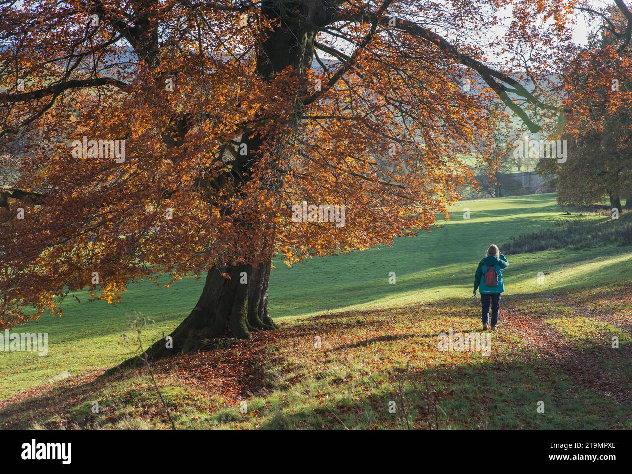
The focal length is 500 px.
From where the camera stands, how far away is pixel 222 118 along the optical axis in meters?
12.0

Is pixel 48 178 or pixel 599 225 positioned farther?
pixel 599 225

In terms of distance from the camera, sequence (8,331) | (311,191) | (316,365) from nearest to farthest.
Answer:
1. (316,365)
2. (311,191)
3. (8,331)

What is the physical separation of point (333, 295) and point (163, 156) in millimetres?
21103

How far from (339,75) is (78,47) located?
6.73 metres

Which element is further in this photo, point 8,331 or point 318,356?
point 8,331

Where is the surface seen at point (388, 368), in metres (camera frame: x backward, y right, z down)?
(-9.77, 1.41, 2.57)

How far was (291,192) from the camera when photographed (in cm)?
1337

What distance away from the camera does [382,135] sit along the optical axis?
13.3 metres

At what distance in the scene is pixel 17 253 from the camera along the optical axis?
11.0m

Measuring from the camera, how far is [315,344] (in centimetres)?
1332

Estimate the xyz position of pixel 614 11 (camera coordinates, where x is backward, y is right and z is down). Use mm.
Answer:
(-17806, 10644, -8042)

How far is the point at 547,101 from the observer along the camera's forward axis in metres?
15.5

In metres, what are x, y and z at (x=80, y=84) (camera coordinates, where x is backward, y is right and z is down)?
(-13.66, -6.40, -4.15)

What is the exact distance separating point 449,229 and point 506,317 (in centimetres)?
4265

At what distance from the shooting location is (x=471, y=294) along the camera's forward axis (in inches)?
1019

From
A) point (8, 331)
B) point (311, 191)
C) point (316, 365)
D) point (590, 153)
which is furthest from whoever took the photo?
point (590, 153)

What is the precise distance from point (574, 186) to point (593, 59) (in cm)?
3346

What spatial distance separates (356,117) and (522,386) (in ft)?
25.7

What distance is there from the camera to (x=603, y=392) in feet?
28.9

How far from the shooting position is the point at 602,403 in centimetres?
823

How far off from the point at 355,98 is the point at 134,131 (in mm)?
6209
